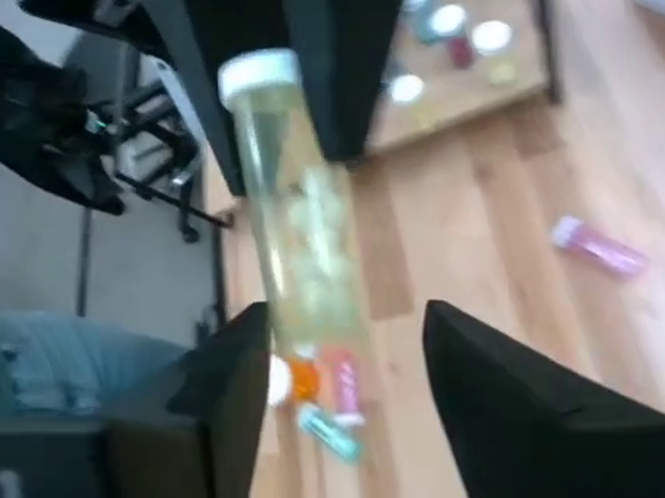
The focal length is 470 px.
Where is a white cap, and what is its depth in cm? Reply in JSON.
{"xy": [491, 38], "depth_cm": 37.5}
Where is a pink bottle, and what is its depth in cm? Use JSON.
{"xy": [575, 237], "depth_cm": 39.2}
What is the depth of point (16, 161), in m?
1.436
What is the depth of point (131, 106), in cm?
78.9
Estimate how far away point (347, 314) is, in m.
0.097
